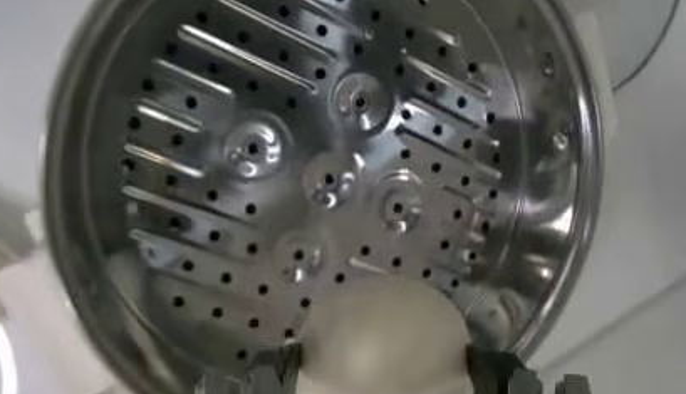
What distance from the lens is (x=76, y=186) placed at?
0.894 ft

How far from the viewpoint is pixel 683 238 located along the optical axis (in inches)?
25.44

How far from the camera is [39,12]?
41.8cm

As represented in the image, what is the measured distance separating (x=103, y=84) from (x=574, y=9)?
46.1cm

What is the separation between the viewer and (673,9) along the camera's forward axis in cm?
59.1

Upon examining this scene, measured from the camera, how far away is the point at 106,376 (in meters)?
0.279

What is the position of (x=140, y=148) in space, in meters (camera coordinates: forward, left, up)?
(0.315, 0.115, 0.027)

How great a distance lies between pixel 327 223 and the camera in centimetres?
35.6

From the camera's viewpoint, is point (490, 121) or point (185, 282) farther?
point (490, 121)

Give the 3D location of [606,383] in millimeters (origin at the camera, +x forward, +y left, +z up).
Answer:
(560, -279, -197)

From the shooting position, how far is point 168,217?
327 mm

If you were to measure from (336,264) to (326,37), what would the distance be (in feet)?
0.467

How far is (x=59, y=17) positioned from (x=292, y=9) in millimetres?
206

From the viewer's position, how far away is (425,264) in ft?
1.245

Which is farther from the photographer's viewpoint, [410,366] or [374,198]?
[374,198]

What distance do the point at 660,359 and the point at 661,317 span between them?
0.231ft

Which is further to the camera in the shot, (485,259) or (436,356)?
(485,259)

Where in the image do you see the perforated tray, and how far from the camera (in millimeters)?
[321,171], 349 millimeters
